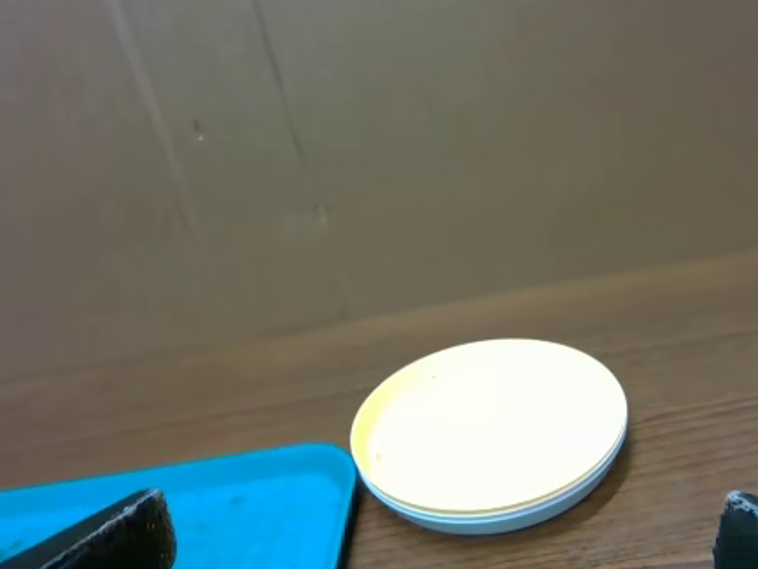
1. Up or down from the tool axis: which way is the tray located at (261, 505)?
down
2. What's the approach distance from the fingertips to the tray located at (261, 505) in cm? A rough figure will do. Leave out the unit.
23
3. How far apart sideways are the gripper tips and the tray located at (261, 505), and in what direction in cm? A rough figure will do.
left by 12
